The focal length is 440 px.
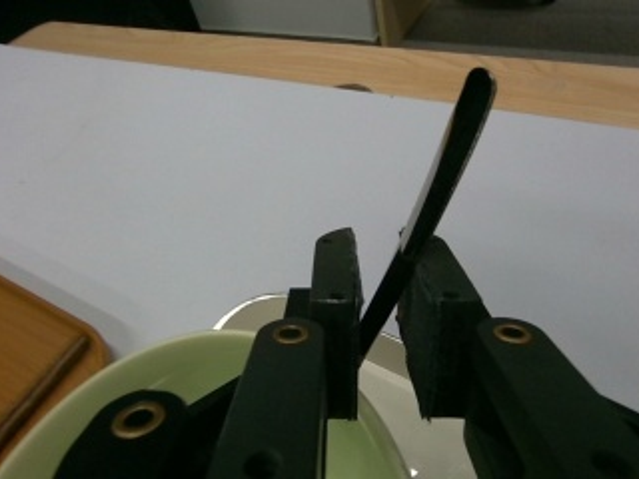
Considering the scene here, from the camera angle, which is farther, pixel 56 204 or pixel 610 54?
pixel 610 54

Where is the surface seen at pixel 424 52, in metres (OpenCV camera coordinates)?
(0.090, -0.160, 0.366)

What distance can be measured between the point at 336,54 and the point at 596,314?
314mm

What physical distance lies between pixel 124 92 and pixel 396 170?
0.280 meters

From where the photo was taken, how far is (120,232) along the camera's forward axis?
0.278 m

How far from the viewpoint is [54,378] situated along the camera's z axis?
21.2 centimetres

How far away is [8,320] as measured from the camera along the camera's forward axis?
247 millimetres

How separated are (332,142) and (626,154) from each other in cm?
16.9

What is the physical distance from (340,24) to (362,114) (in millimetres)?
1297

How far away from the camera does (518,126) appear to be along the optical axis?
0.255 metres

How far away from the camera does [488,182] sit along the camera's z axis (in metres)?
0.233

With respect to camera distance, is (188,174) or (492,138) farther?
(188,174)

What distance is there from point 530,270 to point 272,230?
13.6cm

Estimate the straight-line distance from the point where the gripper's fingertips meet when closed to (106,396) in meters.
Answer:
0.091

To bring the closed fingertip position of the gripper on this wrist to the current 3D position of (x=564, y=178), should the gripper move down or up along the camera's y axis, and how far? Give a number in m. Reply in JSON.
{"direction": "up", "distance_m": 0.039}

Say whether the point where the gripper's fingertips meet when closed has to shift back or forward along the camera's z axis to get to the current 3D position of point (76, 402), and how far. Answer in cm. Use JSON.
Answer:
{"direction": "forward", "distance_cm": 1.9}

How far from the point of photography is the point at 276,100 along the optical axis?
1.092 feet

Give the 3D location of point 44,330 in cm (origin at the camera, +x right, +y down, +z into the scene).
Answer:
(-14.6, 4.8, 23.7)

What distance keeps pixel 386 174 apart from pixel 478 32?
1446 millimetres

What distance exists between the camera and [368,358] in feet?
0.607

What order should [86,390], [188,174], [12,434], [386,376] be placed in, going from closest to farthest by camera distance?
[86,390], [386,376], [12,434], [188,174]

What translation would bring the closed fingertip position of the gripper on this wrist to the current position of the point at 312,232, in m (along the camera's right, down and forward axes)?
(-0.018, -0.010, 0.129)

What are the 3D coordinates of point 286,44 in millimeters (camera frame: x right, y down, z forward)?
(-32, -192, 428)

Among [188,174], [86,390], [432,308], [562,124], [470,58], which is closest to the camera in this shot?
[432,308]

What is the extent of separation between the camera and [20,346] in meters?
0.234

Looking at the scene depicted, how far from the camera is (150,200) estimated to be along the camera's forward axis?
0.291 meters

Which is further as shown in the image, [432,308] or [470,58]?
[470,58]
